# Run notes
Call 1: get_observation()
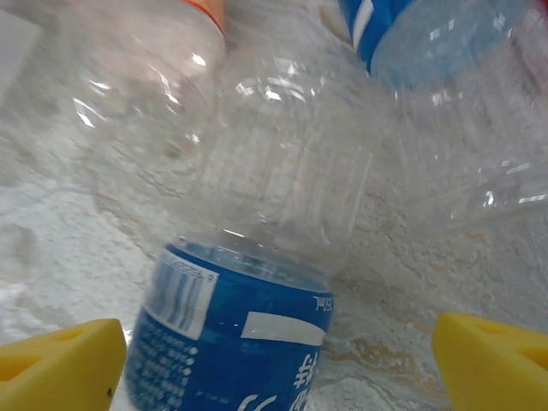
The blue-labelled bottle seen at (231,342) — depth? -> 87 mm.
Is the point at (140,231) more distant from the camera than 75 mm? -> Yep.
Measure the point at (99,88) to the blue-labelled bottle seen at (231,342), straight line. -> 153 mm.
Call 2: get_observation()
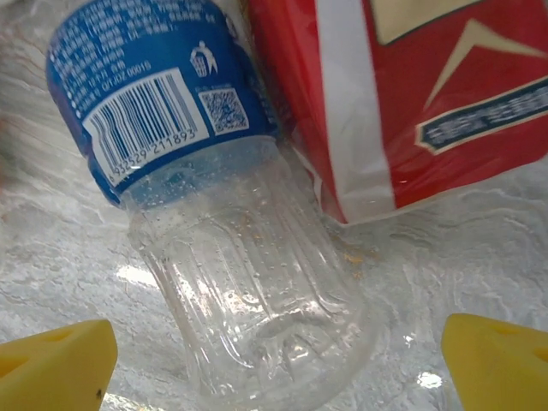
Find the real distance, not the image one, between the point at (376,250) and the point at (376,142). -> 78 mm.
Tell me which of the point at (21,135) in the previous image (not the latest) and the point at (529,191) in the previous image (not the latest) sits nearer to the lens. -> The point at (529,191) in the previous image (not the latest).
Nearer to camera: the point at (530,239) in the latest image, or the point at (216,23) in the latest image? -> The point at (216,23) in the latest image.
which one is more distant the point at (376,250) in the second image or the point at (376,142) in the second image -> The point at (376,250) in the second image.
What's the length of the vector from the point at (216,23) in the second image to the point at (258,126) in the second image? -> 32 mm.
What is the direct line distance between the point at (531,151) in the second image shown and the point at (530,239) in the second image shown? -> 77 mm.
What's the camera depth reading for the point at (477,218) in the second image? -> 131 mm.
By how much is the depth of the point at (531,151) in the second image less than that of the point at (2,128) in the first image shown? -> 104 mm.
